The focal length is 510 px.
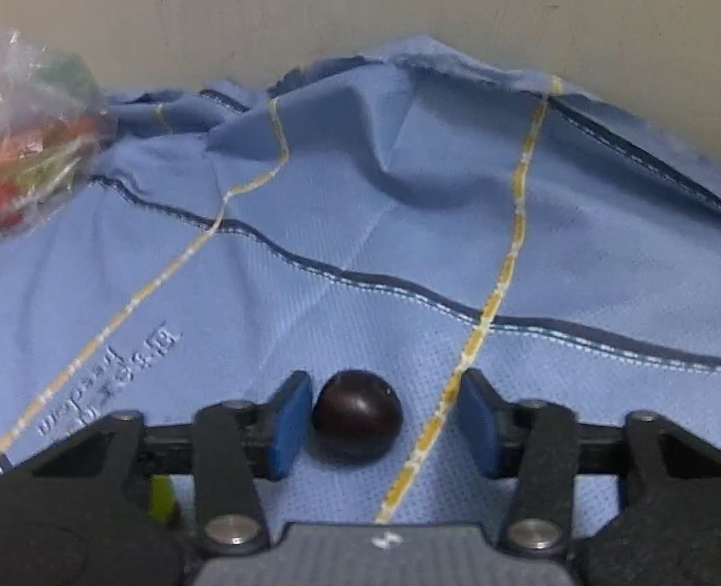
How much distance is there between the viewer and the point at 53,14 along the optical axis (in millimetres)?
338

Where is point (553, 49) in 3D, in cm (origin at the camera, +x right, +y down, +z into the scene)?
(9.6, -12.0, 22.1)

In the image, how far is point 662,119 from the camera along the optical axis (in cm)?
21.8

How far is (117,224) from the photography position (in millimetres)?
287

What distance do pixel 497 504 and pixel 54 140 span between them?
362 millimetres

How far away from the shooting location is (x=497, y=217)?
220mm

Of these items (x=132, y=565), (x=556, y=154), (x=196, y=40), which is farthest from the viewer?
(x=196, y=40)

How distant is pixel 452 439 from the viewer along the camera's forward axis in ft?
0.520

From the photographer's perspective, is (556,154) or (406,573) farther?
(556,154)

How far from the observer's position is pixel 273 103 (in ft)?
0.936

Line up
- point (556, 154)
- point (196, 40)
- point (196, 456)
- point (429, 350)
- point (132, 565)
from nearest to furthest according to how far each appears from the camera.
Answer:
point (132, 565), point (196, 456), point (429, 350), point (556, 154), point (196, 40)

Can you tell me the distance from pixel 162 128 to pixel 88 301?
15.8 cm

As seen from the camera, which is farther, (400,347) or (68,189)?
(68,189)

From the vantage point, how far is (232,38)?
298 mm

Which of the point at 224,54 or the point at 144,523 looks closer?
the point at 144,523

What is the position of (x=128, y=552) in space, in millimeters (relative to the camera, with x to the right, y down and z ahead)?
(-28, 31, 51)

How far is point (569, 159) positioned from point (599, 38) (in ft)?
0.208

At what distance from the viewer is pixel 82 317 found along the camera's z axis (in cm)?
23.4

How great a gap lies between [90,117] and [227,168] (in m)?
0.132

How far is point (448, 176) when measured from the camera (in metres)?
0.238

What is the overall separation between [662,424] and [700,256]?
13.6 cm

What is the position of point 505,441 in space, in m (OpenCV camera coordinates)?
(0.029, 0.030, 0.096)

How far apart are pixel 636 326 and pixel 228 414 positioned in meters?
0.150
